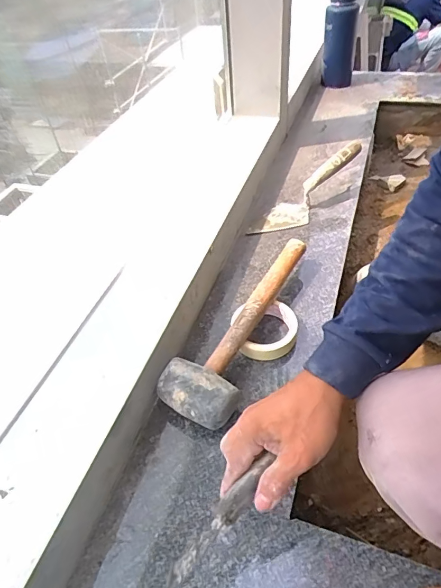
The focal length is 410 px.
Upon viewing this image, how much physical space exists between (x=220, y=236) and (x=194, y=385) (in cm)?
28.9

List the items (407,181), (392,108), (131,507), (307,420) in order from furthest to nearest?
(392,108), (407,181), (131,507), (307,420)

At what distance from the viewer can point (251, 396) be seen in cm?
54.0

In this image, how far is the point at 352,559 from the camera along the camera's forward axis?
15.98 inches

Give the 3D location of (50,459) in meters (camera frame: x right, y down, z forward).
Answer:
(-0.180, 0.176, 0.432)

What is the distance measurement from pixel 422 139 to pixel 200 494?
3.850ft

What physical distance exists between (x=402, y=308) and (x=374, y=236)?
580 millimetres

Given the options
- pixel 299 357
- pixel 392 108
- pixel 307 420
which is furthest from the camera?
pixel 392 108

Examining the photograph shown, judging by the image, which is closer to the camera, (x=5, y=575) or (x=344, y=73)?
(x=5, y=575)

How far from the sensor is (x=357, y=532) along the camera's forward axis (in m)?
0.516

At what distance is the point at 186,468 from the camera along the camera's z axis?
48.2cm

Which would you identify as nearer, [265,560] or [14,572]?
[14,572]

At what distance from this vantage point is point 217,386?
1.591ft

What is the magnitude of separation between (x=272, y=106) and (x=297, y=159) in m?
0.147

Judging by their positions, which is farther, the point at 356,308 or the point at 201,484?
the point at 201,484

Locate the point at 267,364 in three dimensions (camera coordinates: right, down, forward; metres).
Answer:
(0.066, 0.100, 0.575)

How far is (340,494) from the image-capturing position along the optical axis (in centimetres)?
56.2

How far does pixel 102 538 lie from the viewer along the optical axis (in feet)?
1.446

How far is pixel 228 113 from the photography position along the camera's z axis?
95.0cm

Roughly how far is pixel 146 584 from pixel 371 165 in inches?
44.03

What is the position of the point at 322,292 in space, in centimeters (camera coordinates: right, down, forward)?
(16.5, -0.2, 65.6)

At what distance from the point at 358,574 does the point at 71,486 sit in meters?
0.296

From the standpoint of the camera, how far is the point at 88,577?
16.45 inches
